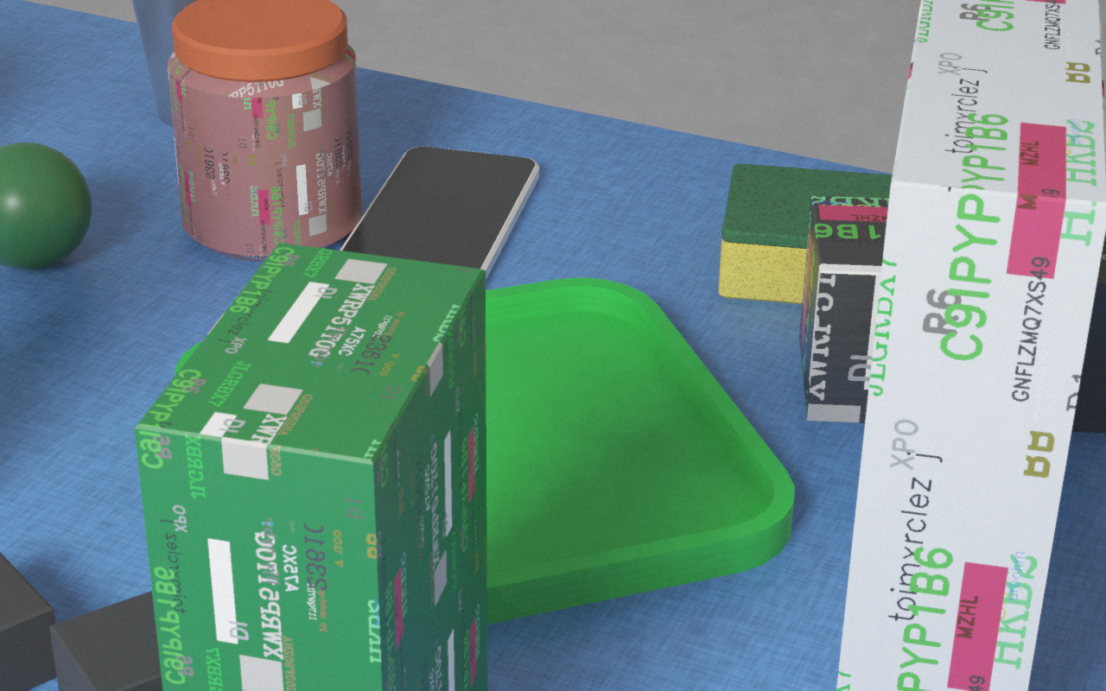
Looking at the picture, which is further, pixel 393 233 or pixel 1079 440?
pixel 393 233

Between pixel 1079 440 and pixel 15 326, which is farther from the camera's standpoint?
pixel 15 326

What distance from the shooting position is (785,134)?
8.932 feet

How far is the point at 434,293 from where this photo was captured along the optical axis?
55.9cm

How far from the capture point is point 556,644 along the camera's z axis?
27.53 inches

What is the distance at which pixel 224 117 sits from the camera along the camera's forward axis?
89.0 cm

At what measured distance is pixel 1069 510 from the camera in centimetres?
77.1

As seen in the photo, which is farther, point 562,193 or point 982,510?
point 562,193

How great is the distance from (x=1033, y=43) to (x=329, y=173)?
394 mm

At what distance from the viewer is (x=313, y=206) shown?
36.17 inches

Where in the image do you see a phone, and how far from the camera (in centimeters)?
(446, 207), 96.2 centimeters

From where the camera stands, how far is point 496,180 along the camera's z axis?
3.238 ft

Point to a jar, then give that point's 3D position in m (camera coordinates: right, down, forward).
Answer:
(265, 124), at (-0.125, -0.096, 0.890)

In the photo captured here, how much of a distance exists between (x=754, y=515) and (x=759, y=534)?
3.0 centimetres

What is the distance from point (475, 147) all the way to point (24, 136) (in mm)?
230

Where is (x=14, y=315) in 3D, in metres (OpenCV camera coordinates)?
(-0.233, -0.013, 0.887)

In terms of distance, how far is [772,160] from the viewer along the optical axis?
102.9cm

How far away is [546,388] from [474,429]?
0.251m

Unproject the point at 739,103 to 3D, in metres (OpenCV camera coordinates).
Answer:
(0.255, -0.332, 2.807)
